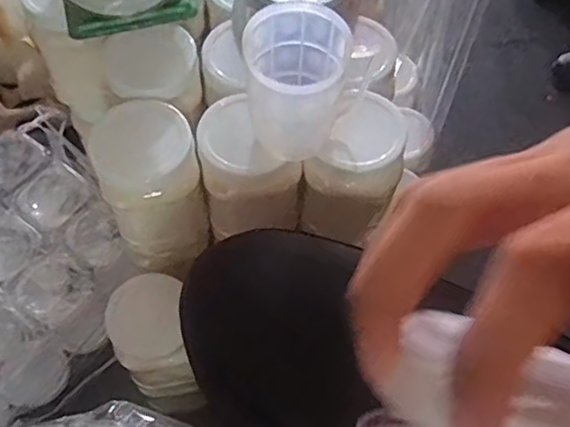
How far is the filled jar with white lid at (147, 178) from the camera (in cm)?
62.1
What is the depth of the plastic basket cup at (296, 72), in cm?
49.5
